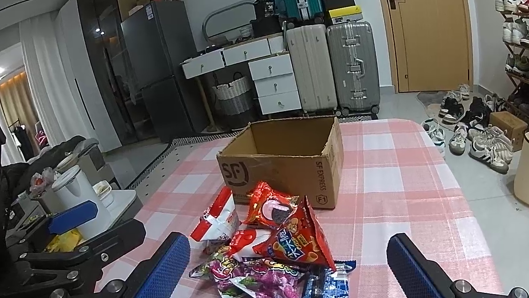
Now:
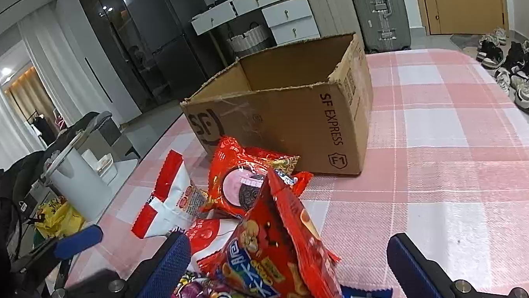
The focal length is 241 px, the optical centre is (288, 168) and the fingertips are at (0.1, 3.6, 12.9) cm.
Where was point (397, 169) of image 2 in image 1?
[357, 205]
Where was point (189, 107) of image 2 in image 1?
[225, 158]
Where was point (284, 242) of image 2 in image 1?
[310, 227]
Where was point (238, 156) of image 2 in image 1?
[270, 192]
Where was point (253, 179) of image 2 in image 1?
[279, 206]
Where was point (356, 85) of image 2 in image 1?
[334, 154]
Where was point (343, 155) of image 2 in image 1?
[325, 196]
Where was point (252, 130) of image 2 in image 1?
[270, 178]
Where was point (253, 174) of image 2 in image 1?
[280, 203]
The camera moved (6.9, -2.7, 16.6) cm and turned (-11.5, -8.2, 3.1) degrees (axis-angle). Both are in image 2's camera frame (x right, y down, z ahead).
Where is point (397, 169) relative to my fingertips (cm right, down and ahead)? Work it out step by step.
Same point in image 1: (357, 205)
Lens distortion: too large to triangulate
Estimated depth ~ 25.2 cm
Right of the camera ~ 12.3 cm
Down from the camera ~ 0.1 cm
From the fingertips = (right, down, depth) - fingertips = (12.3, 0.1, 25.2) - (0.1, 3.6, 12.9) = (12.2, -3.5, 12.3) cm
Would the fingertips close on that exact spot? no
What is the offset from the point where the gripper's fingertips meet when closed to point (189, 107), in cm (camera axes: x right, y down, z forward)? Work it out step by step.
Same point in image 1: (225, 158)
Lens distortion: too large to triangulate
Estimated depth ~ 29.2 cm
Right of the camera ~ -13.1 cm
Down from the camera ~ -8.2 cm
From the fingertips = (right, down, depth) - fingertips = (-13.1, -8.2, 29.2) - (0.1, 3.6, 12.9) = (-13.2, -11.8, 16.3) cm
Would the fingertips close on that exact spot? no
